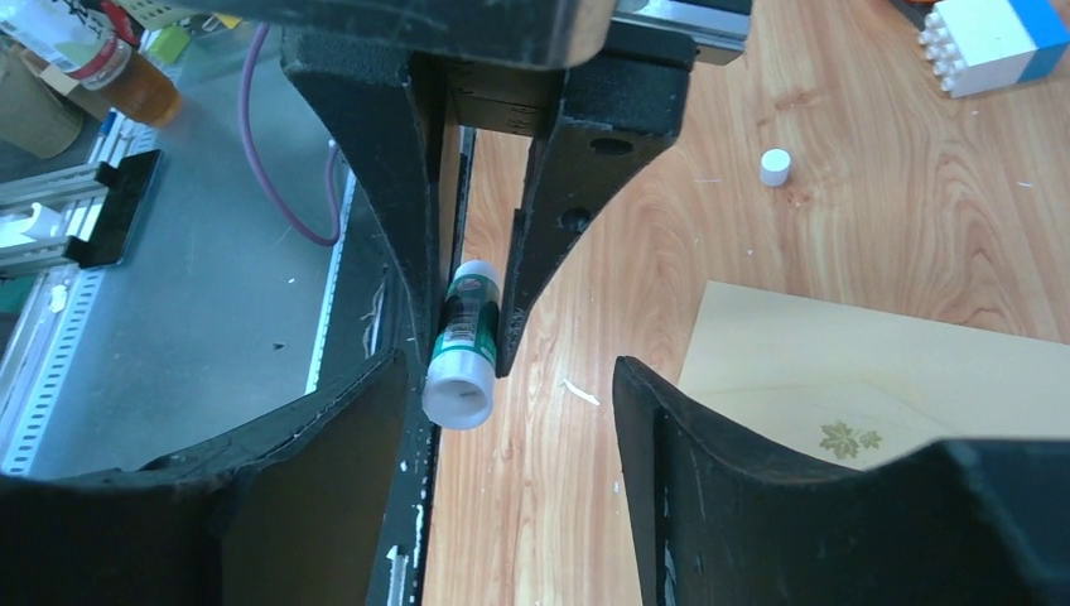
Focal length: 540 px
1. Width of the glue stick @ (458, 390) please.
0.017m
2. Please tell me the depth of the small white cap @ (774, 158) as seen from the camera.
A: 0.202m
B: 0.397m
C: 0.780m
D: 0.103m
B
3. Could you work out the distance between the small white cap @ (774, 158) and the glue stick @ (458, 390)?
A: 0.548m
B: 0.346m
B
